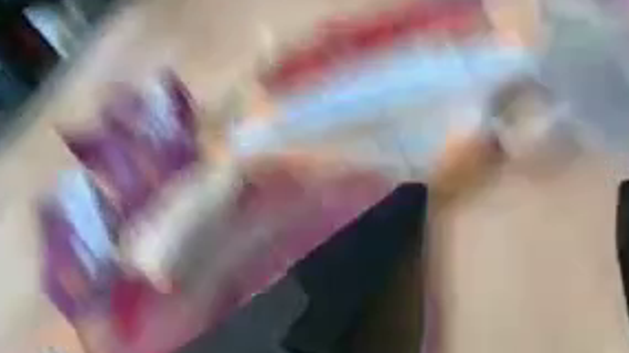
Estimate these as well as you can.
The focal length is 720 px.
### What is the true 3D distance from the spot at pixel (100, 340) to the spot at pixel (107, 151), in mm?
92 millimeters

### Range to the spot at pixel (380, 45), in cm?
31 centimeters

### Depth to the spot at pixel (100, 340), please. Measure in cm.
28 centimeters

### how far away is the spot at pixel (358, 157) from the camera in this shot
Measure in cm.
27 centimeters

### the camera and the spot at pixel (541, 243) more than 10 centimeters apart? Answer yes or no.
yes

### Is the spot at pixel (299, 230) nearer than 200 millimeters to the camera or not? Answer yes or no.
no

